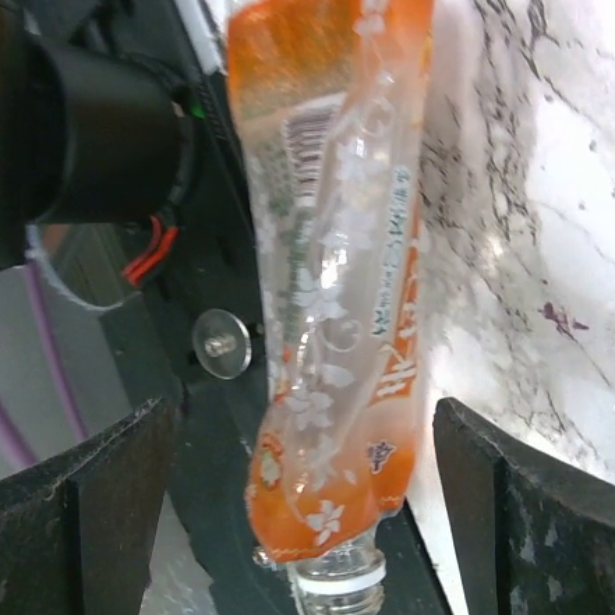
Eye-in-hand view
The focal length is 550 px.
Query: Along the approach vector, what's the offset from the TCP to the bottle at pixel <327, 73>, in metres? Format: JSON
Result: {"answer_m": 0.069}
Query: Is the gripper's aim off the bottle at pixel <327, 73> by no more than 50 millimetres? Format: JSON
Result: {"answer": false}
